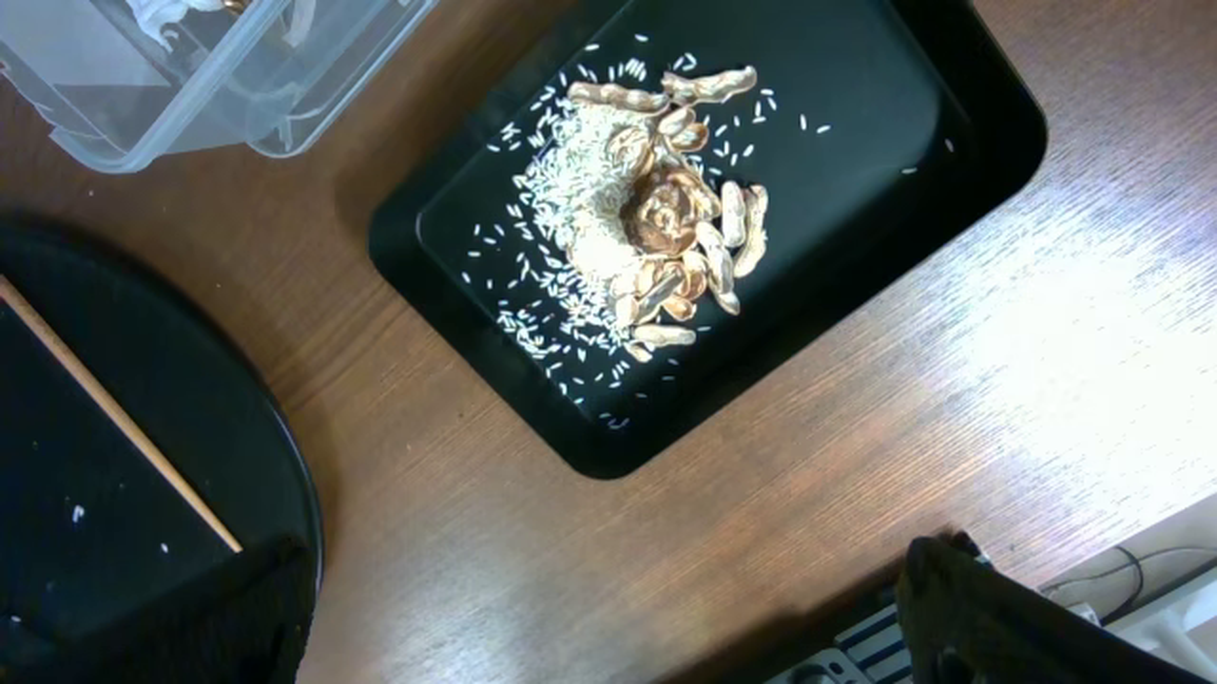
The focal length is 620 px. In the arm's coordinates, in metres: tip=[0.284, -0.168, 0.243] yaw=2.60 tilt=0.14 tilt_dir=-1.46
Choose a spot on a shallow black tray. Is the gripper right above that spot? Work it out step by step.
Shallow black tray: at (894, 73)
Going straight down, the gripper lands at: (646, 265)
Offset right in the picture ~ 0.114 m
Offset up in the picture ~ 0.094 m
Picture right, in the arm's axes = (cos(yaw), sin(yaw)) = (cos(2.60), sin(2.60)) = (-0.857, 0.516)
Picture up, in the arm's axes = (-sin(yaw), cos(yaw)) = (-0.516, -0.857)
Move = offset right * picture right + offset up * picture up = 0.114 * (-0.857, 0.516) + 0.094 * (-0.516, -0.857) = (-0.146, -0.022) m
Target = tip + move = (0.284, -0.168) + (-0.146, -0.022) = (0.138, -0.190) m
Distance to move = sqrt((-0.146)**2 + (-0.022)**2) = 0.148 m
Lined up (within 0.02 m)? 0.148 >= 0.02, so no
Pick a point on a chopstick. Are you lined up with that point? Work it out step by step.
Chopstick: at (193, 500)
Going straight down, the gripper lands at: (646, 265)
Offset right in the picture ~ -0.299 m
Offset up in the picture ~ -0.167 m
Picture right, in the arm's axes = (cos(yaw), sin(yaw)) = (cos(2.60), sin(2.60)) = (-0.857, 0.516)
Picture up, in the arm's axes = (-sin(yaw), cos(yaw)) = (-0.516, -0.857)
Move = offset right * picture right + offset up * picture up = -0.299 * (-0.857, 0.516) + (-0.167) * (-0.516, -0.857) = (0.342, -0.011) m
Target = tip + move = (0.284, -0.168) + (0.342, -0.011) = (0.626, -0.179) m
Distance to move = sqrt(0.342**2 + (-0.011)**2) = 0.342 m
Lined up (within 0.02 m)? 0.342 >= 0.02, so no
